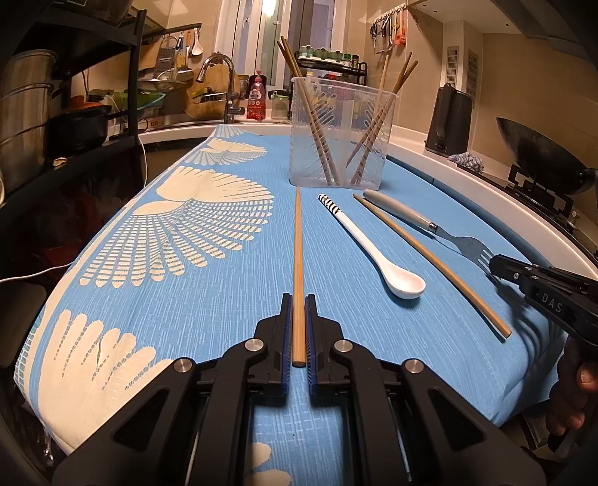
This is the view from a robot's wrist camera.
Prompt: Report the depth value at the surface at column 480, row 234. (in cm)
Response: About 24.5 cm.

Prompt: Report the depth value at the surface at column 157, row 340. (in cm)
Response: About 9.6 cm.

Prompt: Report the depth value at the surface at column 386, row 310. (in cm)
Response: About 13.2 cm.

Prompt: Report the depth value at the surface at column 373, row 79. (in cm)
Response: About 97.0 cm.

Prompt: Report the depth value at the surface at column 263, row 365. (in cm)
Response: About 7.2 cm.

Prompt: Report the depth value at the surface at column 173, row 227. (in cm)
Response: About 18.6 cm.

